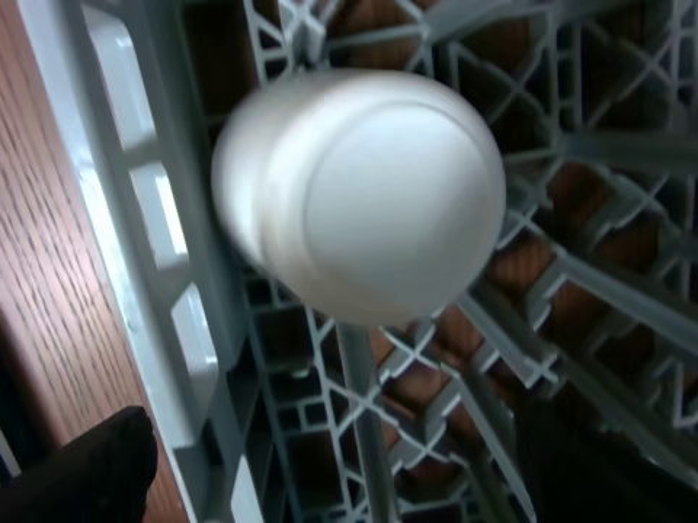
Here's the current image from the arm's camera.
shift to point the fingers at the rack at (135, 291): left 50 mm, up 10 mm
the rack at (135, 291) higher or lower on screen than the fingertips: higher
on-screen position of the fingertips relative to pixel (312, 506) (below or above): above
